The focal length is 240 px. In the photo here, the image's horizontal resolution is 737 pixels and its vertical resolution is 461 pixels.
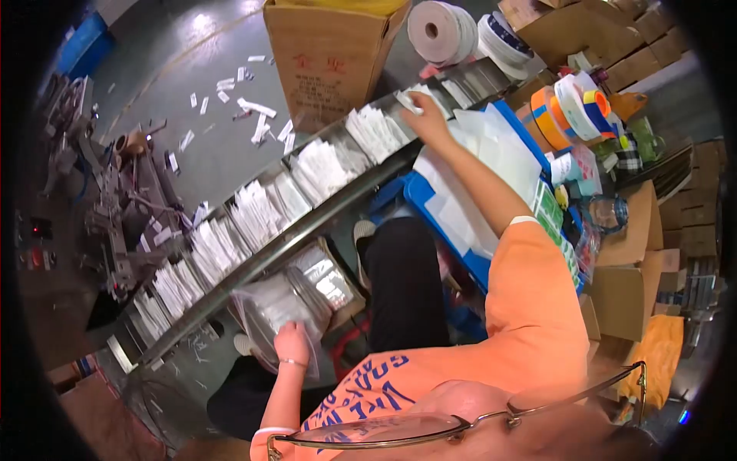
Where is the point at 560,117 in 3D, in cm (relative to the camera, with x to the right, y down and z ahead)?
(60.8, -35.2, 53.7)

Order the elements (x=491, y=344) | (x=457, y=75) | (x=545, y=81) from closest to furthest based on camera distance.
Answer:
(x=491, y=344), (x=457, y=75), (x=545, y=81)

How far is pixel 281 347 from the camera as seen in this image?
16.15 inches

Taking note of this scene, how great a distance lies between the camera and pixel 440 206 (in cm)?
44.0

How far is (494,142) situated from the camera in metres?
0.468

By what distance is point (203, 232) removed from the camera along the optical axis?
389 millimetres

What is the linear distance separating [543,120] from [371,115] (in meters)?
0.555

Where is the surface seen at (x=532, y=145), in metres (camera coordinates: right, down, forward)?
(0.455, -0.230, 0.547)

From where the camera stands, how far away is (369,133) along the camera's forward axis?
468 mm

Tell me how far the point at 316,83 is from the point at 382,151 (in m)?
0.284

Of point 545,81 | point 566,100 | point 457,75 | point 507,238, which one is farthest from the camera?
point 545,81

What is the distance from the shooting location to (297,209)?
1.662 feet

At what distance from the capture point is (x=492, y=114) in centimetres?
50.5

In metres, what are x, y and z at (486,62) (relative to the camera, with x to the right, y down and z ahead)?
(0.391, -0.576, 0.620)

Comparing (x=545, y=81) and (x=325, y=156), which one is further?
(x=545, y=81)

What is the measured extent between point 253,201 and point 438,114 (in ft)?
1.250

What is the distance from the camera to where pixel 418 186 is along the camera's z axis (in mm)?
433

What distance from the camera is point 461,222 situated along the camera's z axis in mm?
444

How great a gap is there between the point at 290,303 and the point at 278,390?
0.208m

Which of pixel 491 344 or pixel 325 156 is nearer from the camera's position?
pixel 491 344

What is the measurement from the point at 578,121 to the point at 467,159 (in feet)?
1.630

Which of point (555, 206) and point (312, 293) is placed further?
point (312, 293)

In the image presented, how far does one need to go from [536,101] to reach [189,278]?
1.128 meters
